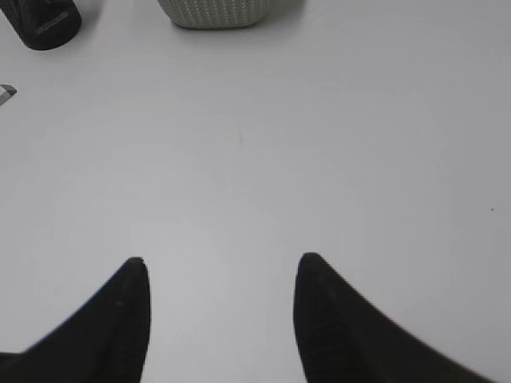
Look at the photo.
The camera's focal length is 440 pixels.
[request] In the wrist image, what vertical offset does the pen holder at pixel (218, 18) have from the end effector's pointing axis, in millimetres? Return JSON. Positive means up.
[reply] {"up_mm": 52}
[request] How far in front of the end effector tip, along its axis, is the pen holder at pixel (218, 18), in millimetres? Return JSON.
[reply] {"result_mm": 427}
